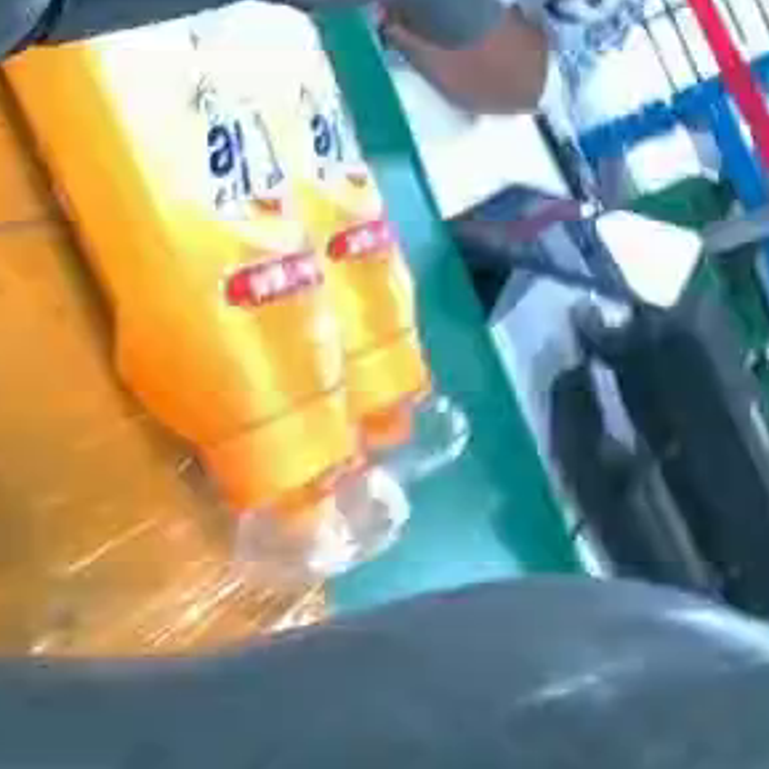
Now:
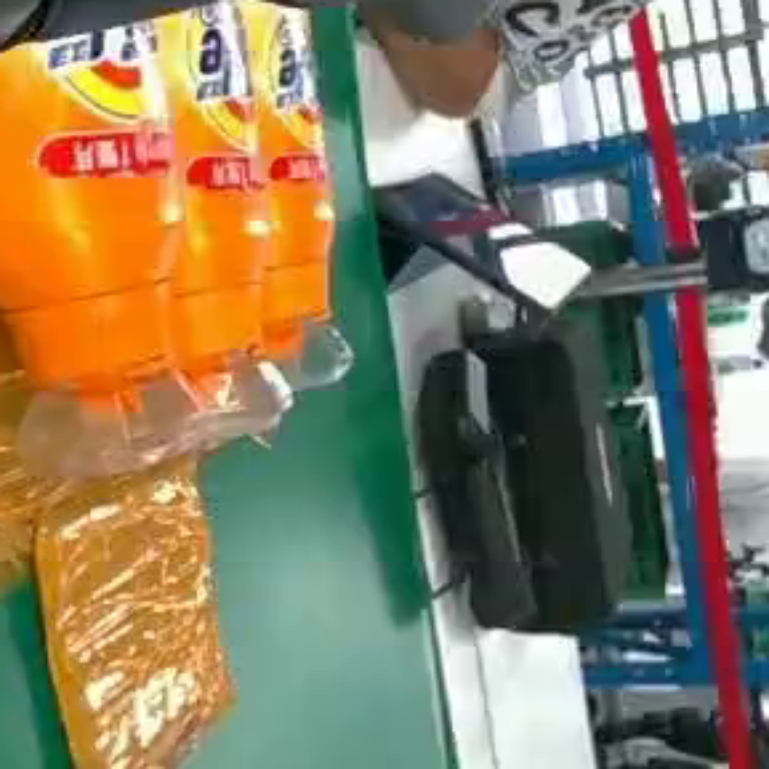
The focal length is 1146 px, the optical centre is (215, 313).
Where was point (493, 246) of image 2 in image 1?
[593, 241]
